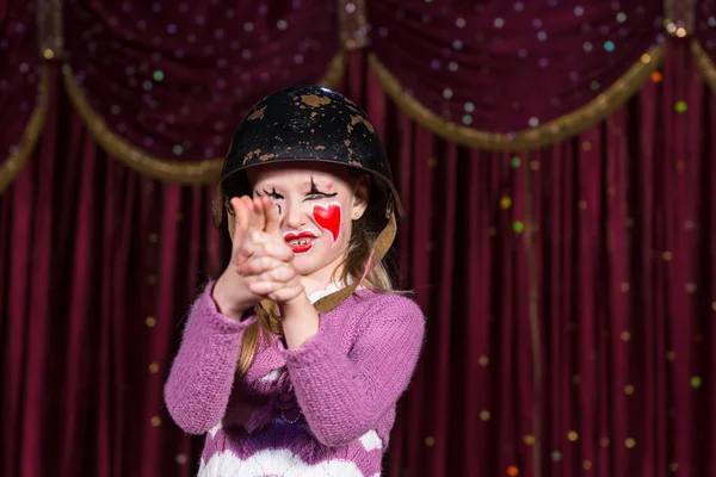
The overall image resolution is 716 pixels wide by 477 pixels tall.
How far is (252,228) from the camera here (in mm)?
1062

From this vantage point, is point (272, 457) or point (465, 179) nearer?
point (272, 457)

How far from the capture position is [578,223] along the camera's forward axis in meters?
2.97

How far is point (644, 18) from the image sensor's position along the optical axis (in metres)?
2.88

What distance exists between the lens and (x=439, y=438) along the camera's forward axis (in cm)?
295

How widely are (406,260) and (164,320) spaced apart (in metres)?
0.84

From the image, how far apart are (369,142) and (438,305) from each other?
5.46 feet

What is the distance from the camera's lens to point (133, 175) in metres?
3.13

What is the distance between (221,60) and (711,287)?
174 cm

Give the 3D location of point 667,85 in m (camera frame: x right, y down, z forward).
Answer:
(0.99, -0.49, 2.92)

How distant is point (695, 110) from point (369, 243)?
1.80 meters

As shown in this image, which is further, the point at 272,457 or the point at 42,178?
the point at 42,178

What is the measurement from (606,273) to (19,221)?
1.99 meters

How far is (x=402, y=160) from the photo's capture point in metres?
2.98

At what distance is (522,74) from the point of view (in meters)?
2.90

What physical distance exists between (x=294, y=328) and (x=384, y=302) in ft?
0.90

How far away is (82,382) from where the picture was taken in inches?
123

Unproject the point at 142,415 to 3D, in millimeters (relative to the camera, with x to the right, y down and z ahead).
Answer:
(-724, 596, 3078)

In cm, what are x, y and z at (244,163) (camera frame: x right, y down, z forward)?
(-17, -11, 133)

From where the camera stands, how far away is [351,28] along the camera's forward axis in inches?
117
